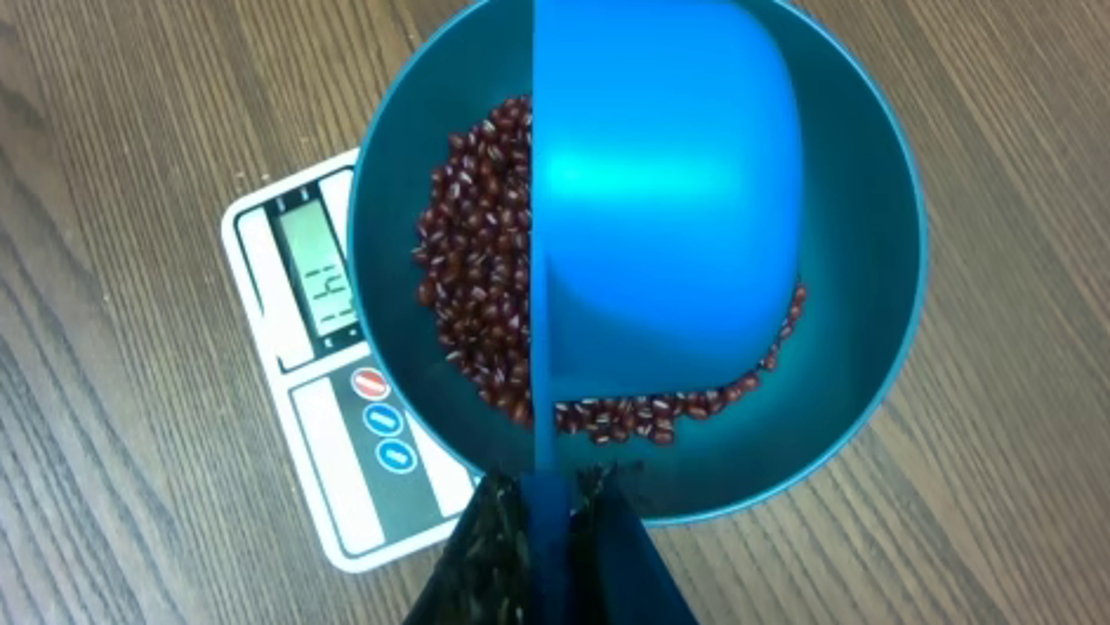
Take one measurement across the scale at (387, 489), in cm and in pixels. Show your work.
Physical span ≈ 15.3 cm
Edge pixels: (280, 180), (409, 550)
Apparent span = sqrt((409 - 280)^2 + (550 - 180)^2) = 392 px
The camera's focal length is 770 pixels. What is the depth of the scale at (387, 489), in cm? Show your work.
Depth = focal length * physical span / apparent span = 770 * 15.3 / 392 = 30.1 cm
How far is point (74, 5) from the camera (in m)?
0.341
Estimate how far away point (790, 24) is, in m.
0.238
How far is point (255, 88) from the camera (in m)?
0.335
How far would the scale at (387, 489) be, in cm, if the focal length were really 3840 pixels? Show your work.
Depth = focal length * physical span / apparent span = 3840 * 15.3 / 392 = 149.9 cm
